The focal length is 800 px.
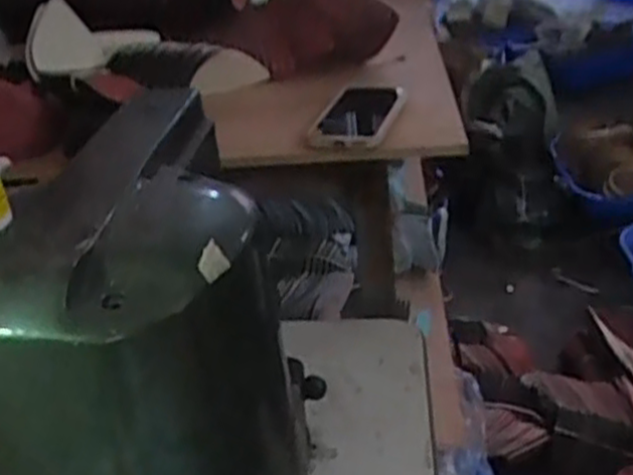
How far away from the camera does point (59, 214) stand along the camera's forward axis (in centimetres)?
40.7

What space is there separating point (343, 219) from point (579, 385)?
2.401ft

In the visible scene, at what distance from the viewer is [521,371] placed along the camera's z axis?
5.699 feet

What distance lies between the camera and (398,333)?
82.1cm

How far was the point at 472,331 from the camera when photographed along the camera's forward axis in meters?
1.907

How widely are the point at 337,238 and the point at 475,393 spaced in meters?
0.442

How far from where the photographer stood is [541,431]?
1515 millimetres

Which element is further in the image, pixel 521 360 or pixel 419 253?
pixel 521 360

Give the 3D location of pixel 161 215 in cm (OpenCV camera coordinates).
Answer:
(-8.2, -1.1, 42.0)

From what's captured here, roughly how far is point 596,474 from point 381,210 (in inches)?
34.70

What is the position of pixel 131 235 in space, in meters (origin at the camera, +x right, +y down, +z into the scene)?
(-0.092, -0.001, 0.396)

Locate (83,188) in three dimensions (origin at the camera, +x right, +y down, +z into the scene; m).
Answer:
(-0.128, -0.027, 0.433)

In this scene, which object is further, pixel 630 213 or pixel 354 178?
pixel 630 213

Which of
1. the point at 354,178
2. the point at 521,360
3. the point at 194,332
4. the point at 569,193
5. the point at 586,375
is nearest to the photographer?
the point at 194,332

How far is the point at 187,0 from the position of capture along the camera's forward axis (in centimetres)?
108.7

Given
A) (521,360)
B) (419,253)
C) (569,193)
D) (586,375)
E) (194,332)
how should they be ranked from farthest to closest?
1. (569,193)
2. (521,360)
3. (586,375)
4. (419,253)
5. (194,332)

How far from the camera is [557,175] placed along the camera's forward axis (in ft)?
6.914

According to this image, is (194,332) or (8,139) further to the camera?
(8,139)

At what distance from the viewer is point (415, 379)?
2.587 feet

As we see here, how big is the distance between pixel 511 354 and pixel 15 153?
1.268 meters

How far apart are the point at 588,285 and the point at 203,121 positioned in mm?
1512

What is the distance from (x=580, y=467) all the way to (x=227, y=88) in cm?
101.1

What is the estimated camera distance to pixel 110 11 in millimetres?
976
